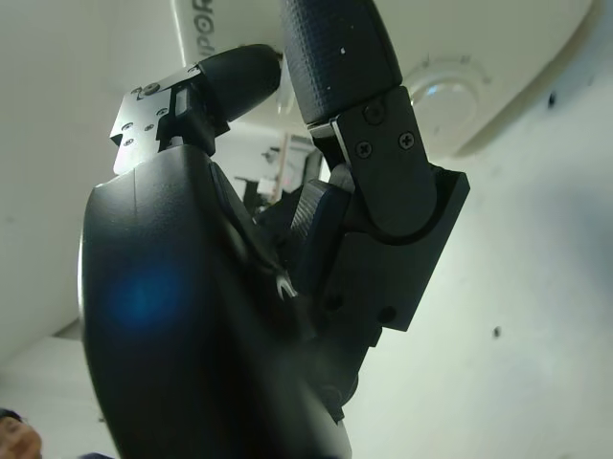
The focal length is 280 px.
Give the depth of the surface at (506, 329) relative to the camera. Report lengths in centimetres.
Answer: roughly 13.8 centimetres
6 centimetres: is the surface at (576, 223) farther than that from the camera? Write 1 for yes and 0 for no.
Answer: 1
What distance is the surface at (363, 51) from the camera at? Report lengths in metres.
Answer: roughly 0.066 metres
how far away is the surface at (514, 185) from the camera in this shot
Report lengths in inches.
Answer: roughly 5.8 inches
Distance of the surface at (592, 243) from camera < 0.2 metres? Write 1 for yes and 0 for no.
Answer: 1
